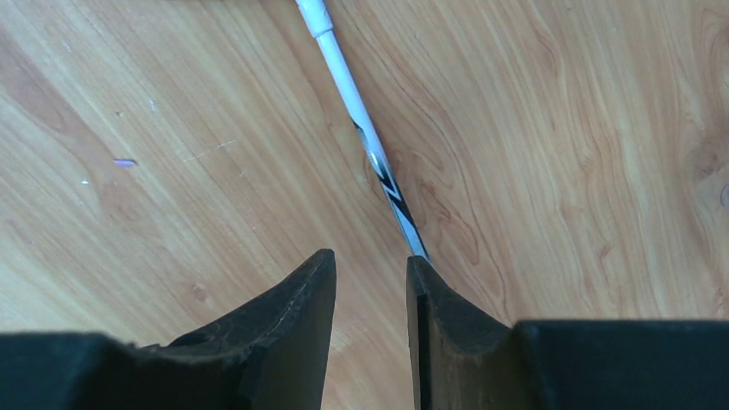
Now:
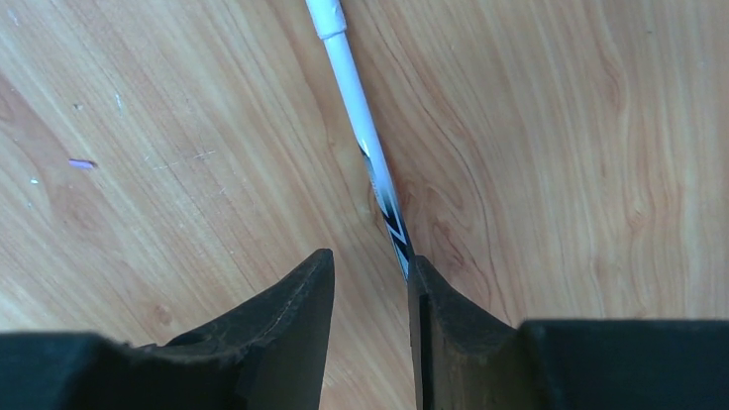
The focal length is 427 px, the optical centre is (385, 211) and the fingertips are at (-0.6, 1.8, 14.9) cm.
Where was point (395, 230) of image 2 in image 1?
[390, 190]
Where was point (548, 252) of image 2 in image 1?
[519, 200]
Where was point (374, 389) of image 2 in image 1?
[389, 345]
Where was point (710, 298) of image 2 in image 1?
[661, 228]
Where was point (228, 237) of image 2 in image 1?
[250, 214]
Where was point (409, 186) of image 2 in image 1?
[396, 154]
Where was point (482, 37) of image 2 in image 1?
[440, 25]
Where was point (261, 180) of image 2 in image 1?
[274, 162]
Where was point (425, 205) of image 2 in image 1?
[412, 169]
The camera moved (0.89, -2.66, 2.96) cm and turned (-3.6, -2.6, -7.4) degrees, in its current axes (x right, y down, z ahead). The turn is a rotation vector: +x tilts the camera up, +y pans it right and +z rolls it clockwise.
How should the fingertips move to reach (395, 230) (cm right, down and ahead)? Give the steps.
Same point in image 1: (390, 190)
Lens distortion: small
Corrected for the turn = (390, 190) rotated by (3.6, 2.6, 7.4) degrees = (414, 165)
Disparity in y = 165 - 230 = -65 px
Pixels from centre = 165 - 211 = -46 px
Depth = (focal length × move down - pixels from centre × move ahead) / disparity = (427 × (-2.66) - (-46) × 2.96) / (-65) = (-1135.82 - (-136.16)) / (-65) = -999.66 / (-65) = 15.4 cm
Right of the camera = (x - centre x) × depth / focal length = (395 - 385) × 15.4 / 427 = 0.4 cm
Down from the camera = (y - centre y) × depth / focal length = (230 - 211) × 15.4 / 427 = 0.7 cm
From the fingertips = (right, down, depth) - fingertips = (0.4, 0.7, 15.4) - (-0.6, 1.8, 14.9) = (1.0, -1.1, 0.5) cm
Between the fingers? maybe
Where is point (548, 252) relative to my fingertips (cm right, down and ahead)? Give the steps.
Same point in image 1: (519, 200)
Lens distortion: small
Corrected for the turn = (519, 200) rotated by (3.6, 2.6, 7.4) degrees = (543, 192)
Disparity in y = 192 - 252 = -60 px
Pixels from centre = 192 - 211 = -19 px
Depth = (focal length × move down - pixels from centre × move ahead) / disparity = (427 × (-2.66) - (-19) × 2.96) / (-60) = (-1135.82 - (-56.24)) / (-60) = -1079.58 / (-60) = 18.0 cm
Right of the camera = (x - centre x) × depth / focal length = (548 - 385) × 18.0 / 427 = 6.9 cm
Down from the camera = (y - centre y) × depth / focal length = (252 - 211) × 18.0 / 427 = 1.7 cm
From the fingertips = (right, down, depth) - fingertips = (6.9, 1.7, 18.0) - (-0.6, 1.8, 14.9) = (7.5, -0.1, 3.1) cm
Between the fingers? no
